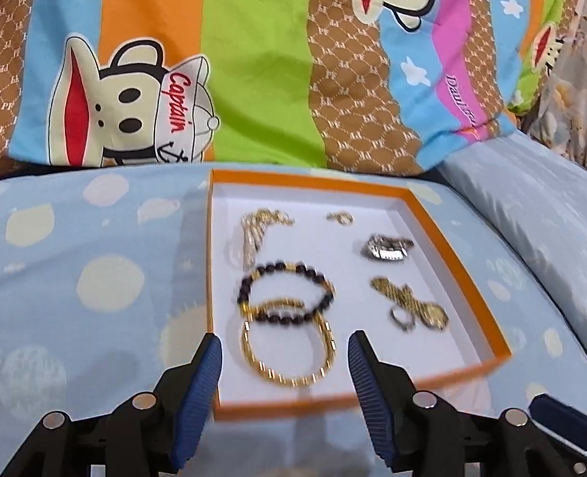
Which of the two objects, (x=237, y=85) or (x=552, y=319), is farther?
(x=237, y=85)

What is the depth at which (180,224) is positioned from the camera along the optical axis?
25.6 centimetres

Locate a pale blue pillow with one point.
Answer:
(571, 255)

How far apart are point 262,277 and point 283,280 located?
15mm

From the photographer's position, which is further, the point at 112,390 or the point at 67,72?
the point at 67,72

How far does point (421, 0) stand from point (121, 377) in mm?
683

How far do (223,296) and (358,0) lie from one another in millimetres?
495

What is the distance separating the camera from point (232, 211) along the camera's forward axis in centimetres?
28.4

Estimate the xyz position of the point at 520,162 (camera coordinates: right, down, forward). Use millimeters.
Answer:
(474, -164, 539)

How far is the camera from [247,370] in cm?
17.7

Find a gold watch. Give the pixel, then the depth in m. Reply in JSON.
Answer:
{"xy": [414, 305], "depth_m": 0.243}

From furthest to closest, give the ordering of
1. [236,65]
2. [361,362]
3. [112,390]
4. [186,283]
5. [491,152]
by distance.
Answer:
[491,152] > [236,65] > [186,283] > [112,390] > [361,362]

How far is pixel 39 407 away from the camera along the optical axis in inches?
4.76

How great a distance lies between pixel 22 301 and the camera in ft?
0.533

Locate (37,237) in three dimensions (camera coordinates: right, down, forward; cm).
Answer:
(-21.0, -0.4, 20.5)

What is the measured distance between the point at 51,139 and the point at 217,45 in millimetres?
232

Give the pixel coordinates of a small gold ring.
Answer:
(339, 218)

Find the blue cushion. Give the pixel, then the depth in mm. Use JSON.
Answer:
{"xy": [47, 307], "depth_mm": 167}

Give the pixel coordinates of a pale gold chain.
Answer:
[254, 231]

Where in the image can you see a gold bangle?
(285, 349)

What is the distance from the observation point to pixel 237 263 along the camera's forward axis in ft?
0.786

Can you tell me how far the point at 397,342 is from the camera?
0.217 metres

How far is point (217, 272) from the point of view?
22.7cm
